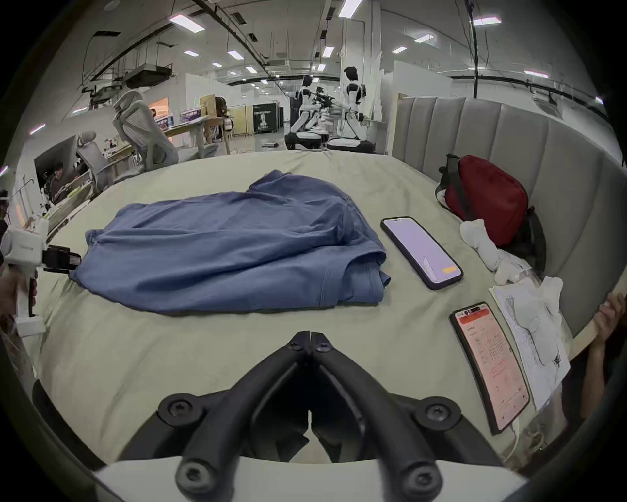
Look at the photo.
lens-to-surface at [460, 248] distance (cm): 27.5
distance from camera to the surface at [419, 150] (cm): 64.6
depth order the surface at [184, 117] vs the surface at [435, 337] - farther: surface at [184, 117]
